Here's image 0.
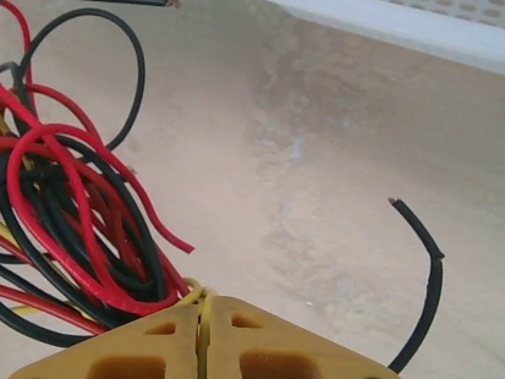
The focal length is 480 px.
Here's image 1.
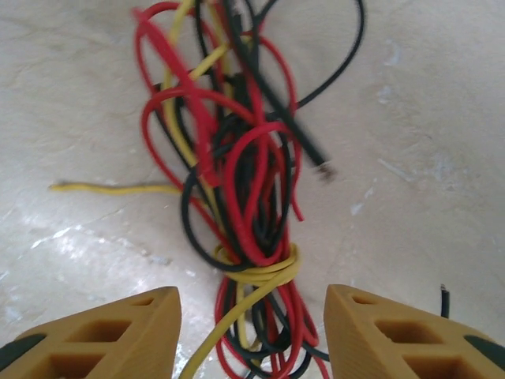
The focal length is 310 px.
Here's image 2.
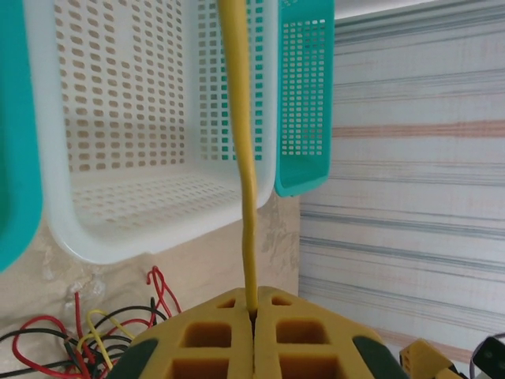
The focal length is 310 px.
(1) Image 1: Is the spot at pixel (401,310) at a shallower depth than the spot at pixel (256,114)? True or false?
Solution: True
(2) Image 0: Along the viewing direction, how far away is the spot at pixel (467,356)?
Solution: 31.1 cm
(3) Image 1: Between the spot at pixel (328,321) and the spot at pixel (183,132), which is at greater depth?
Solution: The spot at pixel (183,132)
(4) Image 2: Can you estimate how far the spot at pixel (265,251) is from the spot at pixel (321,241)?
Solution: 28.2 cm
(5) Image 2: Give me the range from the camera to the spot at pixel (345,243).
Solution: 81.6 cm
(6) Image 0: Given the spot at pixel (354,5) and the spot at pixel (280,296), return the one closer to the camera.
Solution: The spot at pixel (354,5)
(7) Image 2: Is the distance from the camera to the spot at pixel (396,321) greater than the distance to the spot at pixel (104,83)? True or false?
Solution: True
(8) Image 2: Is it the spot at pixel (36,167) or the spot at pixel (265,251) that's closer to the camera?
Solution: The spot at pixel (36,167)
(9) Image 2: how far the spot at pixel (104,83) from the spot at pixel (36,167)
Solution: 16.2 cm
